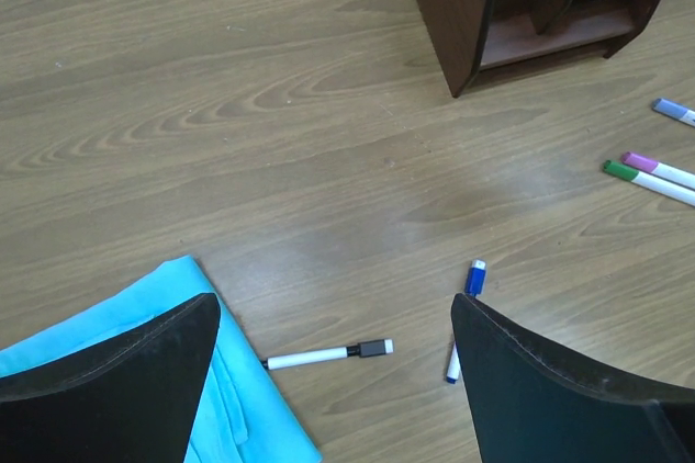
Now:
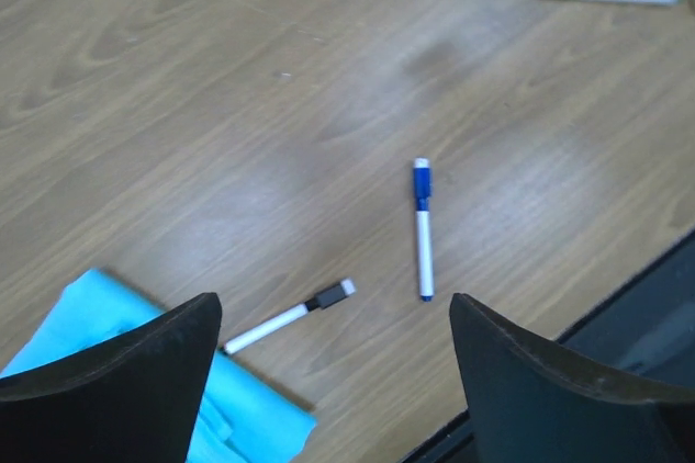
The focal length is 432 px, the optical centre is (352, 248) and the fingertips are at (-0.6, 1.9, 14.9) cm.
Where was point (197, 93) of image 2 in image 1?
[322, 153]
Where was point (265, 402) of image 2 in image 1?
[284, 423]
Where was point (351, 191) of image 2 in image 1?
[415, 268]
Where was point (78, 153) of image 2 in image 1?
[215, 165]
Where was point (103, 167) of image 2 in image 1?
[229, 182]
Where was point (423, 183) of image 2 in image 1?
[476, 281]
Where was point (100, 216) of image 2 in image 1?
[210, 218]
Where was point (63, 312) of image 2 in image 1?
[152, 282]
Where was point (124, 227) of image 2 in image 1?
[225, 233]
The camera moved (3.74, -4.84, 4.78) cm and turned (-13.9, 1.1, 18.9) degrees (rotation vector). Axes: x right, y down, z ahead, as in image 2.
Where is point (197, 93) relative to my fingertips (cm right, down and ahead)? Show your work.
Match in image 1: (322, 153)
Lens distortion: small
With the camera's turn undone = (322, 153) rotated by (13.9, -1.1, -18.9) degrees = (261, 54)
Disparity in x = 261 − 197 = 64 px
Pixels from centre = 261 − 352 = -91 px
Depth = (focal length × move right − pixels from centre × move ahead) ÷ disparity = (432 × 3.74 − (-91) × 4.78) ÷ 64 = (1615.68 − (-434.98)) ÷ 64 = 2050.66 ÷ 64 = 32.0 cm
Right of the camera ≈ -11.6 cm
Down from the camera ≈ -11.6 cm
From the fingertips = (right, down, depth) − fingertips = (-11.6, -11.6, 32.0) − (-0.6, 1.9, 14.9) = (-11.0, -13.5, 17.1) cm
Between the fingers? no
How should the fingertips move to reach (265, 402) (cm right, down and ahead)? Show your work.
Match in image 1: (284, 423)
Lens distortion: small
With the camera's turn undone = (284, 423) rotated by (13.9, -1.1, -18.9) degrees = (321, 325)
Disparity in y = 325 − 402 = -77 px
Pixels from centre = 325 − 248 = 77 px
Depth = (focal length × move down − pixels from centre × move ahead) ÷ disparity = (432 × (-4.84) − 77 × 4.78) ÷ (-77) = (-2090.88 − 368.06) ÷ (-77) = -2458.94 ÷ (-77) = 31.9 cm
Right of the camera = (x − centre x) × depth ÷ focal length = (265 − 352) × 31.9 ÷ 432 = -6.4 cm
Down from the camera = (y − centre y) × depth ÷ focal length = (402 − 248) × 31.9 ÷ 432 = 11.4 cm
From the fingertips = (right, down, depth) − fingertips = (-6.4, 11.4, 31.9) − (-0.6, 1.9, 14.9) = (-5.8, 9.5, 17.0) cm
Between the fingers? no
